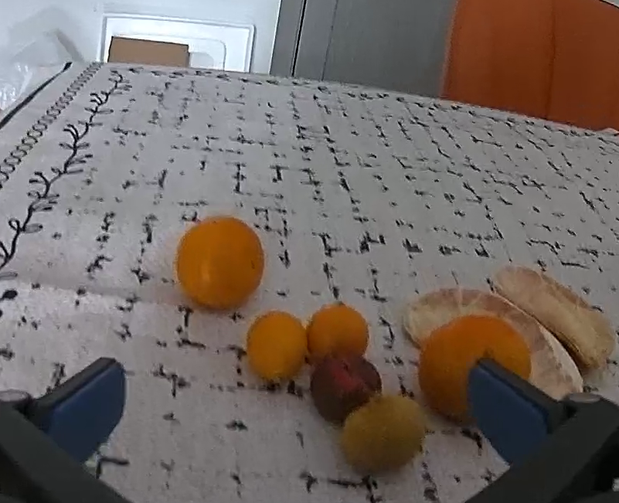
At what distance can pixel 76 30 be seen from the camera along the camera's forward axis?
1580 mm

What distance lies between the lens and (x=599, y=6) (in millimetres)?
846

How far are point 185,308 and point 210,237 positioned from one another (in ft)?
0.109

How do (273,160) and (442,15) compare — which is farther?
(442,15)

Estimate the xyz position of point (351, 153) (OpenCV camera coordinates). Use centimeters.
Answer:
(3.0, -7.0, 40.6)

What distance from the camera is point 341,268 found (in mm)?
285

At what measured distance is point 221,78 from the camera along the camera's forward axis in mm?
513

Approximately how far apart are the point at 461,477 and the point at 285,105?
0.358 m

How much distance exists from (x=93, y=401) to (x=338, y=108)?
1.353 ft

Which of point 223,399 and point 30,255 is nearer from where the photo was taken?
point 223,399

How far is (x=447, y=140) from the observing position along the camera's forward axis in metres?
0.462

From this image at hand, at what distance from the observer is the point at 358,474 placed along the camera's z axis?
0.183 metres

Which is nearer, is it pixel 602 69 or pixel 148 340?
pixel 148 340

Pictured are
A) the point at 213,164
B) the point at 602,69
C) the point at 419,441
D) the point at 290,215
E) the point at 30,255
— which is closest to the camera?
the point at 419,441

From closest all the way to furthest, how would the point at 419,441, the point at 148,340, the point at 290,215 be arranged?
the point at 419,441 → the point at 148,340 → the point at 290,215

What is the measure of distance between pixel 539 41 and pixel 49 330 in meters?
0.850

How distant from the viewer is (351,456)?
17.9cm

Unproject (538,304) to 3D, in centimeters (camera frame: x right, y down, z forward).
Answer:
(10.6, 2.5, 25.1)

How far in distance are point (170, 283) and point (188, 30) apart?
1.551 m

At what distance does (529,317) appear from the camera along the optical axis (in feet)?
0.798

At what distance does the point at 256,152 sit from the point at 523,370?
0.239m

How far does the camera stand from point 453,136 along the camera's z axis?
475mm

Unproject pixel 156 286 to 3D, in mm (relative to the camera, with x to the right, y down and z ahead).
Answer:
(-67, 15, 245)
